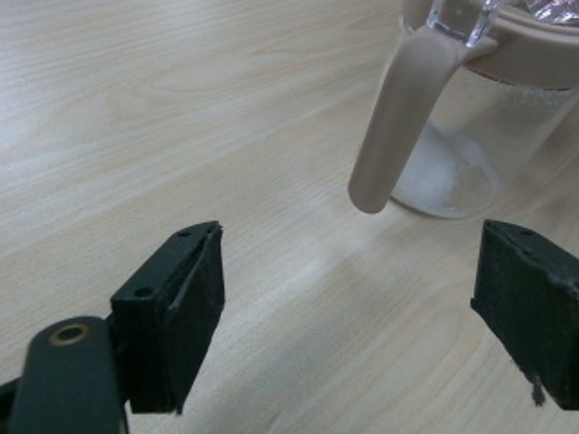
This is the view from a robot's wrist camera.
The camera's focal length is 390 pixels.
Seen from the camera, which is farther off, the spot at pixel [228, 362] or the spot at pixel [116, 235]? Probably the spot at pixel [116, 235].
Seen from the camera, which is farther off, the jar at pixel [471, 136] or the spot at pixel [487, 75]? Probably the jar at pixel [471, 136].
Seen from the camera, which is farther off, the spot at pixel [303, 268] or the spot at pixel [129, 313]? Probably the spot at pixel [303, 268].
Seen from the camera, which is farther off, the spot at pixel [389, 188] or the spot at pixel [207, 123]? Probably the spot at pixel [207, 123].
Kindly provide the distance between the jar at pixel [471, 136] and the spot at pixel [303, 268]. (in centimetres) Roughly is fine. Roughly 9 cm.
